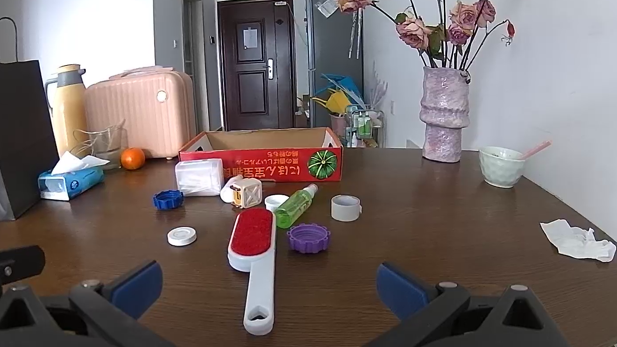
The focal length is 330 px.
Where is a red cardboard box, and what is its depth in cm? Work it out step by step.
Location: (292, 155)
Edge pixels: (179, 158), (341, 154)
Span in the image = √((341 - 179)² + (158 - 154)²) = 162 px
Real span ≈ 32.0 cm
Depth = focal length × real span / span in the image = 330 × 32.0 / 162 = 65.2 cm
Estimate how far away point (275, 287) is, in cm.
34.4
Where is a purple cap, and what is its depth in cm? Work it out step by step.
Location: (307, 238)
Edge pixels: (288, 239), (329, 238)
Span in the image = √((329 - 288)² + (239 - 238)²) = 41 px
Real span ≈ 5.1 cm
Depth = focal length × real span / span in the image = 330 × 5.1 / 41 = 41.0 cm
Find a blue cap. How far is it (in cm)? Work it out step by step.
Location: (167, 198)
Edge pixels: (153, 202), (183, 197)
Span in the image = √((183 - 153)² + (202 - 197)²) = 30 px
Real span ≈ 5.3 cm
Depth = focal length × real span / span in the image = 330 × 5.3 / 30 = 58.3 cm
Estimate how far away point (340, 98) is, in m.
2.793
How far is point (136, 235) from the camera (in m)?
0.462
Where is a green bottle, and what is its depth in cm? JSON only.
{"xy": [292, 209], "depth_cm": 47.2}
